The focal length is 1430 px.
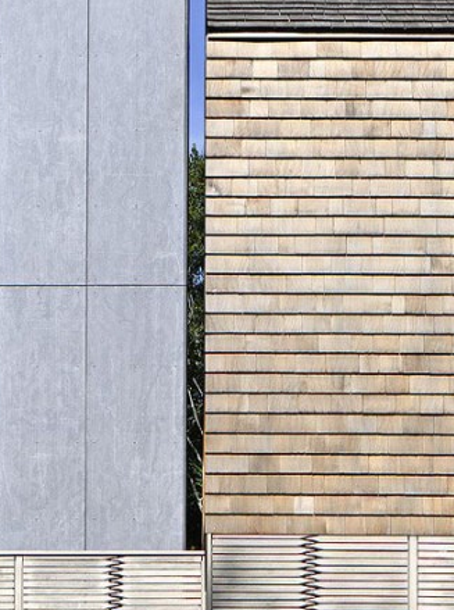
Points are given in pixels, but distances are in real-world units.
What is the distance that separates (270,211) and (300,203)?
0.21 m

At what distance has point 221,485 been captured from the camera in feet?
30.2

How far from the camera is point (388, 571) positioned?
879 centimetres

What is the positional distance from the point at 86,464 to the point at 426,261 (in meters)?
2.70

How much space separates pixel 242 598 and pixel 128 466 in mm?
1531

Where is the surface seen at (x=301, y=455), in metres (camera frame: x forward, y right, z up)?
(9.27, 0.48, -0.97)

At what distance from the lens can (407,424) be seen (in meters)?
9.29

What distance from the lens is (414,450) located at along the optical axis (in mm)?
9247

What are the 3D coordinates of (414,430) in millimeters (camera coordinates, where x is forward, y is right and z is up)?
(9282, 1212, -810)

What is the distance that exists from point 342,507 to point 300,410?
0.68 metres

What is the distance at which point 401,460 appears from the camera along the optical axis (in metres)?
9.25

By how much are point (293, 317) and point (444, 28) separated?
89.1 inches

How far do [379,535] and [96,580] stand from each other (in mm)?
1823

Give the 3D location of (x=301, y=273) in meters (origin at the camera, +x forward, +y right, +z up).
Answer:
(9.49, 0.49, 0.21)

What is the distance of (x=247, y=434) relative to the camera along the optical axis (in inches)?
365

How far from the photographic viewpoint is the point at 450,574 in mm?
8788

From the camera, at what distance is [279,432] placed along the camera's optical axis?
9290 millimetres

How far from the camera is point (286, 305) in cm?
945
